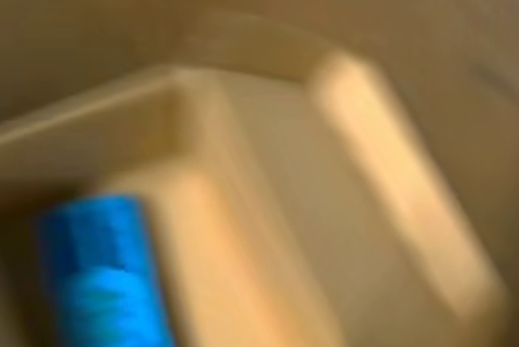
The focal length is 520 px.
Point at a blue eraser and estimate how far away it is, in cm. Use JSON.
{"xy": [100, 268], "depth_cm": 29.7}
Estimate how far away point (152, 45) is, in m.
0.375
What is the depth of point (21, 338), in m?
0.300
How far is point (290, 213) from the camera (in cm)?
36.3
